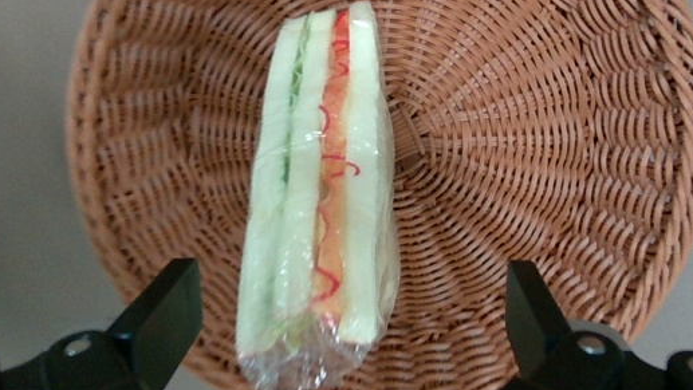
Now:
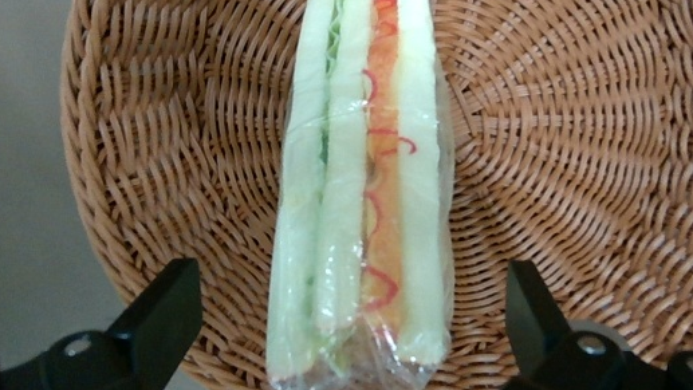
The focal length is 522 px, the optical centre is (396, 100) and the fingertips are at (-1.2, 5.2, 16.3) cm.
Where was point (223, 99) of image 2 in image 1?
[206, 125]
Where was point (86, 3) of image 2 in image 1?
[88, 47]
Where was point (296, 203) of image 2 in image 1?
[262, 216]
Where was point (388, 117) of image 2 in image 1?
[338, 145]
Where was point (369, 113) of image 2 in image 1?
[323, 142]
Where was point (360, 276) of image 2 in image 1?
[309, 275]
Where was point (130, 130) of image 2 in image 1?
[126, 153]
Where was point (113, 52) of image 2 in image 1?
[111, 88]
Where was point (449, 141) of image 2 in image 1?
[388, 164]
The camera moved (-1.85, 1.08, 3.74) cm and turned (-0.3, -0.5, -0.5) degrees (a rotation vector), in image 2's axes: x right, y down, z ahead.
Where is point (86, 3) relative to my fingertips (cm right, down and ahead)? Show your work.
Match in image 1: (88, 47)
Lens distortion: small
Corrected for the turn = (88, 47) rotated by (0.3, 0.5, 0.5) degrees = (94, 42)
Shift in y = 42 − 3 = 39 px
Pixels from centre = 42 − 100 = -58 px
Depth = (focal length × move down − pixels from centre × move ahead) / shift = (522 × 1.08 − (-58) × 3.74) / 39 = (563.76 − (-216.92)) / 39 = 780.68 / 39 = 20.0 cm
Right of the camera = (x − centre x) × depth / focal length = (86 − 396) × 20.0 / 522 = -11.9 cm
Down from the camera = (y − centre y) × depth / focal length = (3 − 100) × 20.0 / 522 = -3.7 cm
Offset = (right, down, depth) − fingertips = (-11.9, -3.7, 20.0) − (-1.2, 5.2, 16.3) = (-10.7, -8.9, 3.7) cm
Would closing now pinch that exact spot? no
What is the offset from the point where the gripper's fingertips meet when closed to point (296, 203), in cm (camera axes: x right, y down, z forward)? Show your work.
Match in image 1: (262, 216)
Lens distortion: small
Corrected for the turn = (262, 216) rotated by (0.3, 0.5, 0.5) degrees = (266, 212)
Shift in x = 266 − 296 = -30 px
Pixels from centre = 266 − 396 = -130 px
Depth = (focal length × move right − pixels from centre × move ahead) / shift = (522 × (-1.85) − (-130) × 3.74) / (-30) = (-965.7 − (-486.2)) / (-30) = -479.5 / (-30) = 16.0 cm
Right of the camera = (x − centre x) × depth / focal length = (296 − 396) × 16.0 / 522 = -3.1 cm
Down from the camera = (y − centre y) × depth / focal length = (203 − 100) × 16.0 / 522 = 3.2 cm
Offset = (right, down, depth) − fingertips = (-3.1, 3.2, 16.0) − (-1.2, 5.2, 16.3) = (-1.9, -2.0, -0.3) cm
Would closing now pinch that exact spot? no
